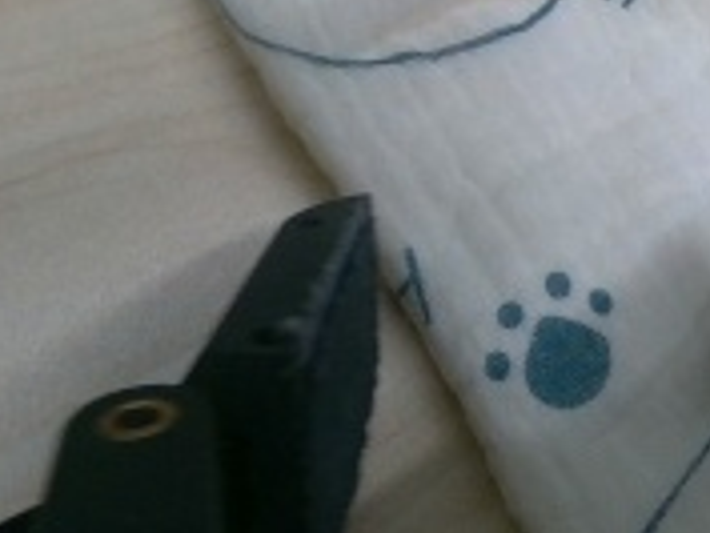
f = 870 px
How far off is pixel (338, 266) from pixel (38, 394) (cm)? Answer: approximately 4.3cm
Which is further off, pixel (338, 266) or pixel (411, 398)? Answer: pixel (411, 398)
Of pixel (38, 394) and pixel (186, 34), is the latter farther from the camera? True or false? Answer: true
